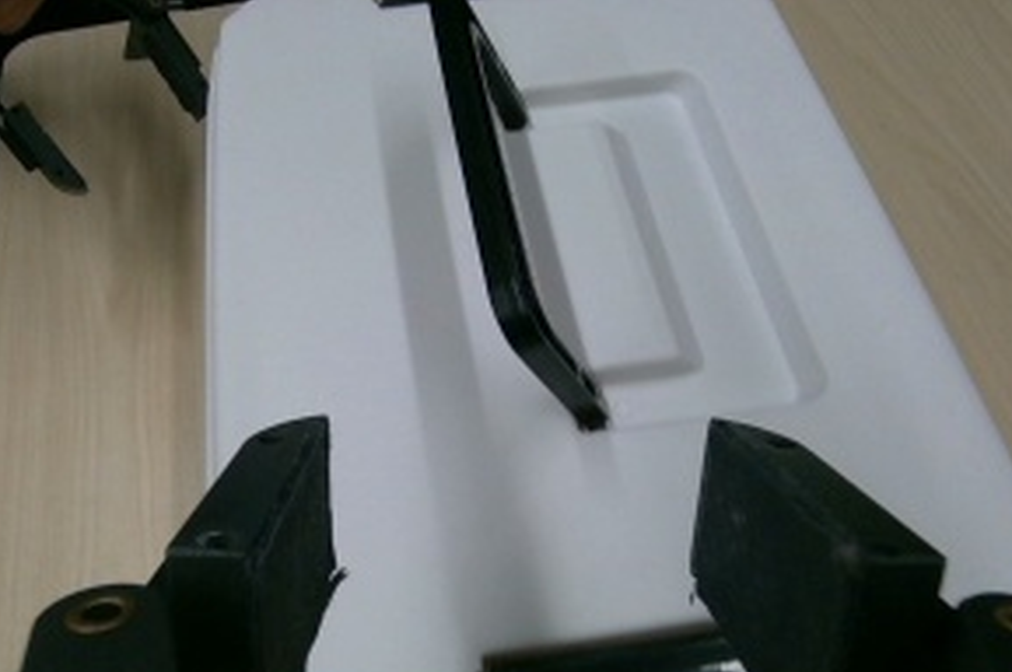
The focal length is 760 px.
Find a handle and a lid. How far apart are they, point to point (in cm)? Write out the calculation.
Handle: pixel (506, 243), depth ≈ 14.4 cm
Lid: pixel (365, 348), depth ≈ 18.2 cm
Difference across the image ≈ 3.4 cm
Depth difference = 18.2 − 14.4 = 3.8 cm
Total distance = √(difference across the image² + depth difference²) = √(3.4² + 3.8²) = 5.1 cm
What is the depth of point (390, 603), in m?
0.155
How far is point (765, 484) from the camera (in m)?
0.084
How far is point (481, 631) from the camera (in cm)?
15.2
